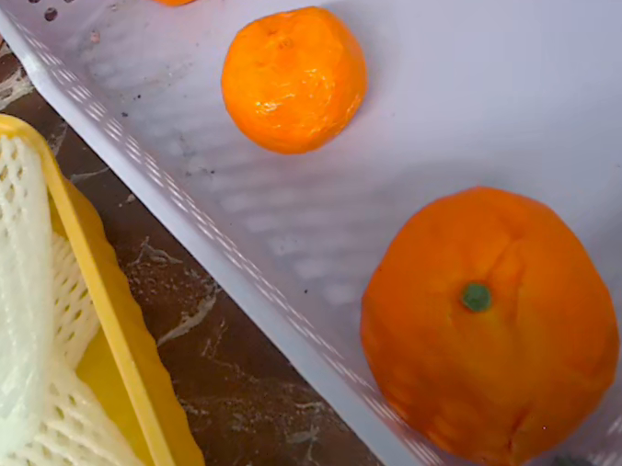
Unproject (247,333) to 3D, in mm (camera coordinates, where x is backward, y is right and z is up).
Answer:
(-267, -28, -38)

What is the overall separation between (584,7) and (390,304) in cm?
16.7

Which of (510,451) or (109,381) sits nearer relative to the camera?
(510,451)

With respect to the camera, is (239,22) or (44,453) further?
(239,22)

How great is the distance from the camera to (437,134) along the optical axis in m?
0.27

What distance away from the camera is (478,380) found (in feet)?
0.59

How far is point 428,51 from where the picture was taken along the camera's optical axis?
11.28 inches

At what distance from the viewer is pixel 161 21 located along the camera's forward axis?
32.9 cm

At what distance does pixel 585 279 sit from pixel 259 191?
14.1 centimetres

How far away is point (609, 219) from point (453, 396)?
0.10 m

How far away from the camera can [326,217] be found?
0.27 m

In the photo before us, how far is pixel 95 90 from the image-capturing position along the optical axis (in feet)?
1.06

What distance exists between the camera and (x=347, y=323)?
25.6 centimetres

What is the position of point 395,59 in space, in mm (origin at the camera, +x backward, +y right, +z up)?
(-288, 38, 77)

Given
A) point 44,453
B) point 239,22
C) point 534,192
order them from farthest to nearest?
1. point 239,22
2. point 534,192
3. point 44,453

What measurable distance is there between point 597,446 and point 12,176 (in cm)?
21.0

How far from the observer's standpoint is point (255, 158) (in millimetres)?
288

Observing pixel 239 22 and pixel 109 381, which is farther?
pixel 239 22

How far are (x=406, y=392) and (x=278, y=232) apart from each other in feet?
0.32

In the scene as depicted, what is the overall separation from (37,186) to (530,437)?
0.18 metres

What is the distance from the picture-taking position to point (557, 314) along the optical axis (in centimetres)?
18.0

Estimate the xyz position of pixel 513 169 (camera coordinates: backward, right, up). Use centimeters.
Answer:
(-26.1, 8.0, 2.6)

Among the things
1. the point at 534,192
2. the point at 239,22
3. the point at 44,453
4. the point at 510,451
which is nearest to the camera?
the point at 510,451
